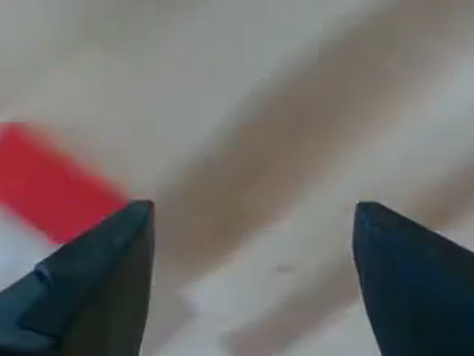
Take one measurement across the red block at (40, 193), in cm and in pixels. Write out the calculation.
Actual size ≈ 3.4 cm
Endpoints: (23, 219), (66, 157)
Size in pixels = sqrt((66 - 23)^2 + (219 - 157)^2) = 75 px
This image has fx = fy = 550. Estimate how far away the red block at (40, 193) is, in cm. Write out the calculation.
Distance = focal length * actual size / size in pixels = 550 * 3.4 / 75 = 24.9 cm
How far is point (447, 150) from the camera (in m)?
0.21
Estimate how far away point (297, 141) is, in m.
0.22
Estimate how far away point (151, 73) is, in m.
0.23
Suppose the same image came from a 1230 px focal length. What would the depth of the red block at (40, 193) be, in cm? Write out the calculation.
Distance = focal length * actual size / size in pixels = 1230 * 3.4 / 75 = 55.8 cm
